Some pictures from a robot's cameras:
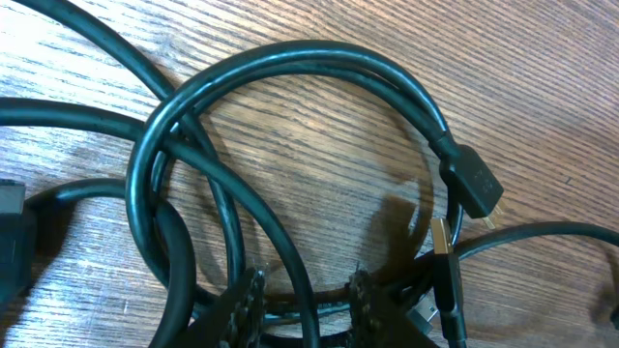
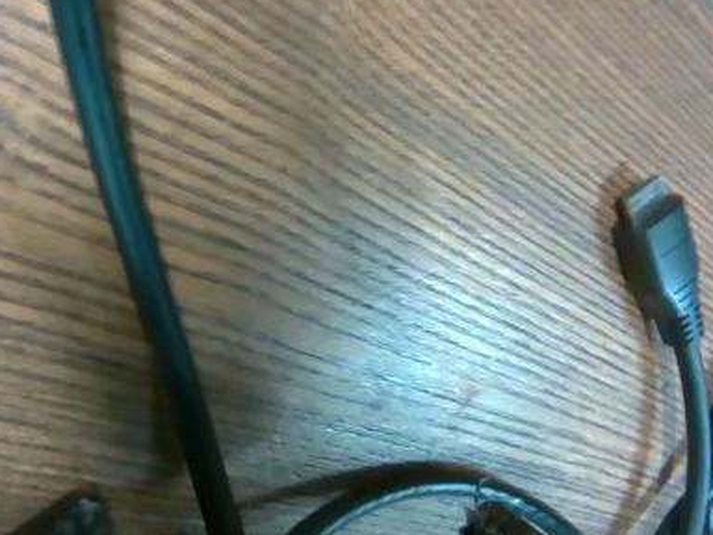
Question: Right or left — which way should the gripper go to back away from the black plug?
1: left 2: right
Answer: 1

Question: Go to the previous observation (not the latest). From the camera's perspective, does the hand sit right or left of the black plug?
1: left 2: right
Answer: 2

